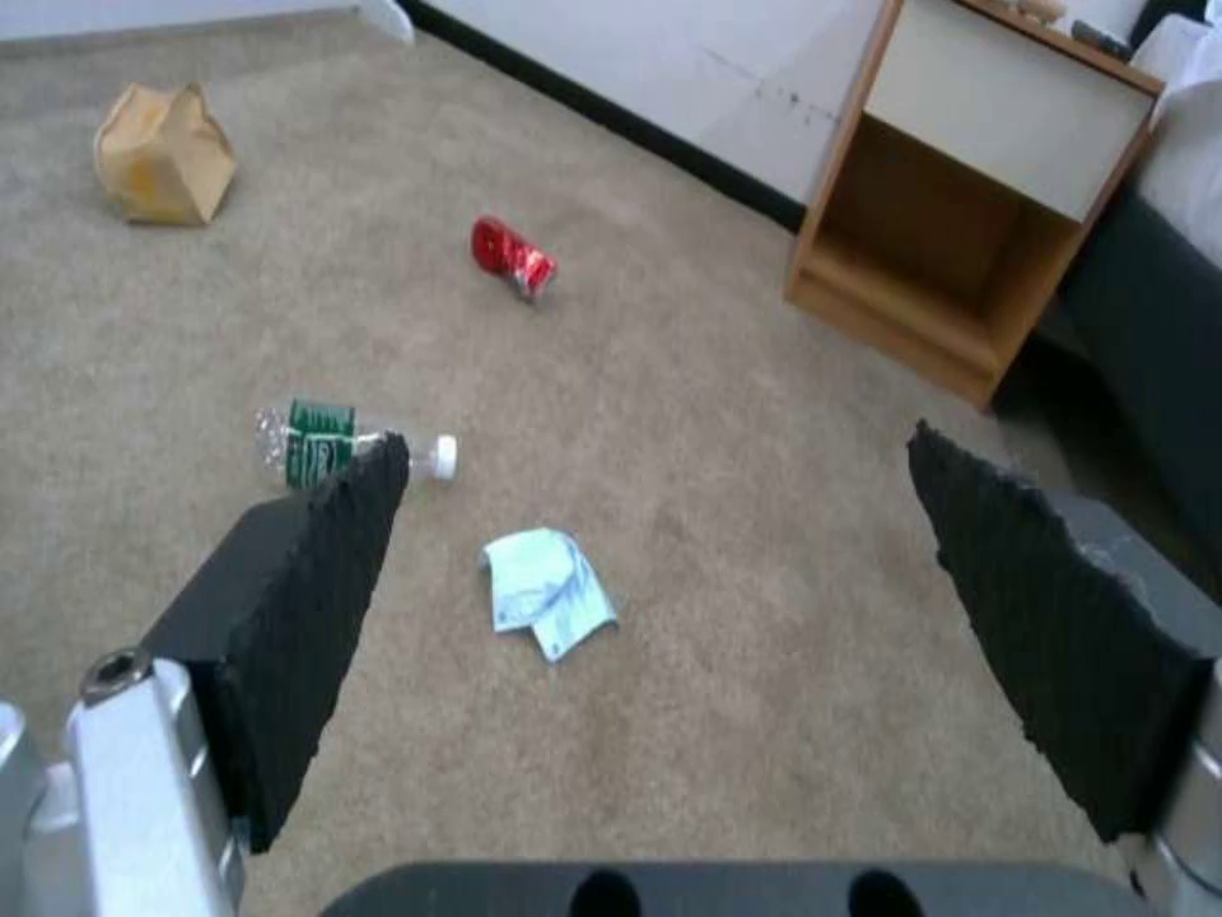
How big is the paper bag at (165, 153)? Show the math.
Real span ≈ 16.1 cm
Edges: (94, 153), (232, 153)
Span in pixels = 232 - 94 = 138 px
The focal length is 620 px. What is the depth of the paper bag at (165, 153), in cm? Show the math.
Distance from the camera = focal length * real span / span in pixels = 620 * 16.1 / 138 = 72.3 cm
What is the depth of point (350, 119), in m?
1.068
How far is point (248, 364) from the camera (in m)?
0.641
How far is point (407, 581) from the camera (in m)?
0.543
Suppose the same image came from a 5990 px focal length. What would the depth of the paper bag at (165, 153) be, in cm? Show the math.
Distance from the camera = focal length * real span / span in pixels = 5990 * 16.1 / 138 = 698.8 cm
